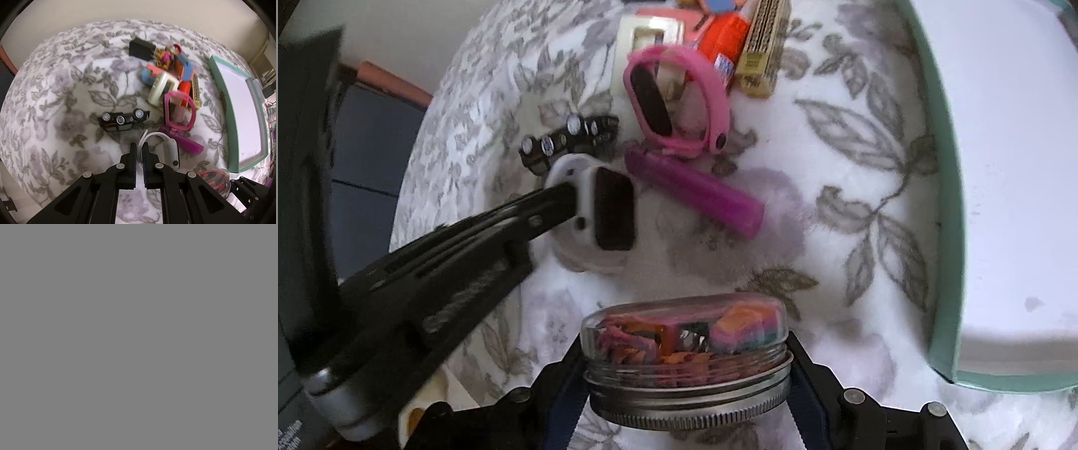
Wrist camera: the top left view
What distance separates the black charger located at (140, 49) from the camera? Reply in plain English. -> 18.4 centimetres.
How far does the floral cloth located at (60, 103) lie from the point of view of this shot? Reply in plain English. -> Roughly 17.1 centimetres from the viewpoint.
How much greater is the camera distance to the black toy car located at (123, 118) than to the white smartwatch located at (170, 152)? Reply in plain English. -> The black toy car located at (123, 118) is 2.0 centimetres farther back.
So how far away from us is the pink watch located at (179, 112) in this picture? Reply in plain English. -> It's 15.5 centimetres away.
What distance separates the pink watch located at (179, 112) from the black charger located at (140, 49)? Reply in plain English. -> Best guess: 14.7 centimetres.
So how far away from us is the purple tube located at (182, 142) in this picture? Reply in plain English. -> The purple tube located at (182, 142) sits about 14.2 centimetres away.
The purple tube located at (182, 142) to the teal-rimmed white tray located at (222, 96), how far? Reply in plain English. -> About 15.5 centimetres.
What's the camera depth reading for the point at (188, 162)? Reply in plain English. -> About 14.5 centimetres.
